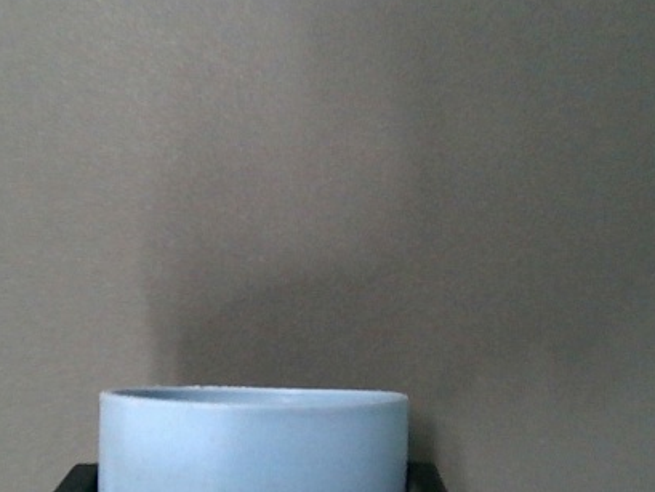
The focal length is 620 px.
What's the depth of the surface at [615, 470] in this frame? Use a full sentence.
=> The estimated depth of the surface at [615, 470] from the camera is 18.4 cm.
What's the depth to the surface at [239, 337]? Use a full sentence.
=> The camera is separated from the surface at [239, 337] by 19.0 cm.
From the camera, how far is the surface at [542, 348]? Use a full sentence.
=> The depth of the surface at [542, 348] is 18.8 cm.
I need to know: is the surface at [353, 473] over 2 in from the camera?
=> yes
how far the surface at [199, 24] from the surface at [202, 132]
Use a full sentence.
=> The vector from the surface at [199, 24] to the surface at [202, 132] has a length of 3.5 cm.
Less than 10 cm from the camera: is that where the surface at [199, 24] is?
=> no
